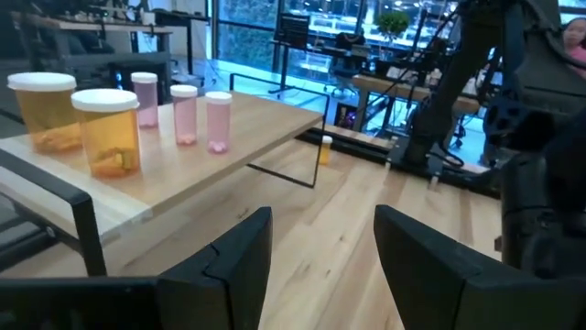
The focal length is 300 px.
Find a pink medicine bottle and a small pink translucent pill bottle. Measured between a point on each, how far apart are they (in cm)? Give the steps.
Pink medicine bottle: pixel (145, 79), depth ≈ 33.1 cm
Small pink translucent pill bottle: pixel (184, 92), depth ≈ 30.3 cm
Gap across the image ≈ 5.9 cm
Depth gap = 33.1 - 30.3 = 2.8 cm
Distance = √(gap across the image² + depth gap²) = √(5.9² + 2.8²) = 6.5 cm
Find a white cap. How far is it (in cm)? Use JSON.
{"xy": [33, 82], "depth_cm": 24.3}
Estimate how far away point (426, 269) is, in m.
0.072
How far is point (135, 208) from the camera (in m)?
0.217
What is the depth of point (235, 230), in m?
0.084
